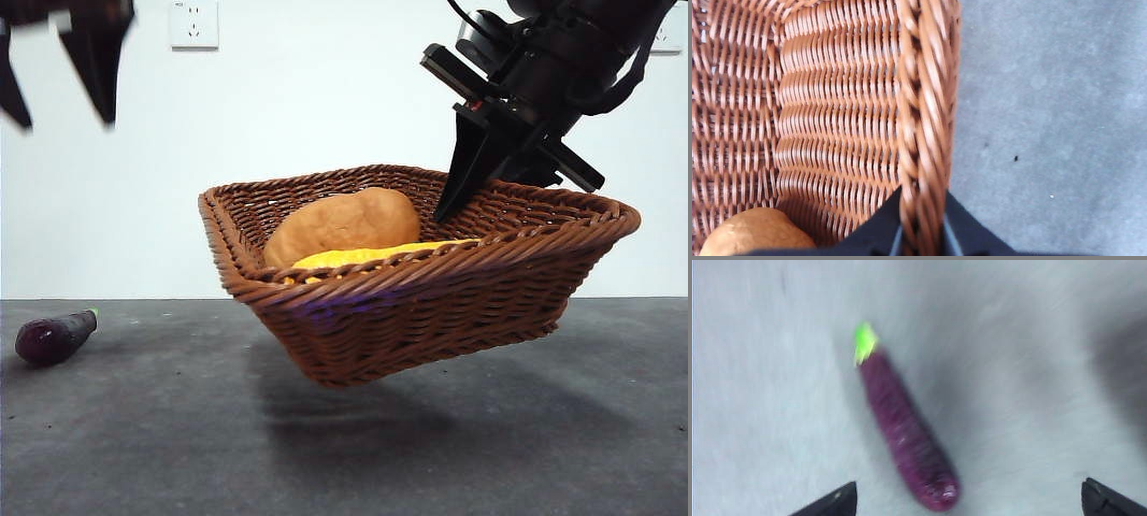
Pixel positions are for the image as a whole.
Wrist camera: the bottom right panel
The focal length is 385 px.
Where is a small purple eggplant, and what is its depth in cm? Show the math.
Pixel: (908, 435)
Edges: (880, 431), (917, 410)
Size in pixels = √((917 - 880)² + (431 - 410)²) = 43 px
Actual size ≈ 3.4 cm
Distance = focal length × actual size / size in pixels = 385 × 3.4 / 43 = 30.4 cm
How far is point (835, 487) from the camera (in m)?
0.33
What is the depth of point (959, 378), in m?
0.35
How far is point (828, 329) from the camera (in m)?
0.36
